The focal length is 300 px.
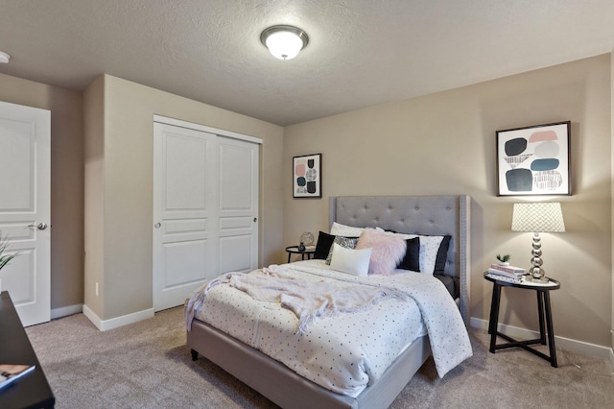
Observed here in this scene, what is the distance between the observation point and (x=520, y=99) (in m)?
2.75

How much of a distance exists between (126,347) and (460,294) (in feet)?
10.0

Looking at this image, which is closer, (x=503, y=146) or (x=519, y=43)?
(x=519, y=43)

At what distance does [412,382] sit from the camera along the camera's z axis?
2010 mm

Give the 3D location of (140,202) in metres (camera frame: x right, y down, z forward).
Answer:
(-1.74, -0.03, 3.10)

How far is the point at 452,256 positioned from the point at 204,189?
9.67 feet

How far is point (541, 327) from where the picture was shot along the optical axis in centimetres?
251

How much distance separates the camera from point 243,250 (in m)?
4.23

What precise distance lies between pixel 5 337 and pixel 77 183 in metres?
2.37

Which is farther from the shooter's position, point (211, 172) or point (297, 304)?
point (211, 172)

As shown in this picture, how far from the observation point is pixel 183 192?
11.5 feet

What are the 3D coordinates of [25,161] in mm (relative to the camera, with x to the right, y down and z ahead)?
(-2729, -414, 2867)

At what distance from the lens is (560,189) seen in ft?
8.21

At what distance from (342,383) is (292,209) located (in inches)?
131

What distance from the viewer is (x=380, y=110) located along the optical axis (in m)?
3.64

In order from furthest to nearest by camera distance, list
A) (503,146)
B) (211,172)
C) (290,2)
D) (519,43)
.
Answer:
(211,172)
(503,146)
(519,43)
(290,2)

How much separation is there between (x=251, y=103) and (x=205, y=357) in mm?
2759

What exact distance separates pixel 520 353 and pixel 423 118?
2398 mm

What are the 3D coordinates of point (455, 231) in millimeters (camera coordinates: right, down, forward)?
(1500, 277, 2994)

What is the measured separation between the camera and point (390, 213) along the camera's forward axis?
3.42 m

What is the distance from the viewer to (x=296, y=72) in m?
2.75

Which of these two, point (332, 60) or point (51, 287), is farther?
point (51, 287)

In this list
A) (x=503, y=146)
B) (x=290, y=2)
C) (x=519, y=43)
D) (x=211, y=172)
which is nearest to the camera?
(x=290, y=2)
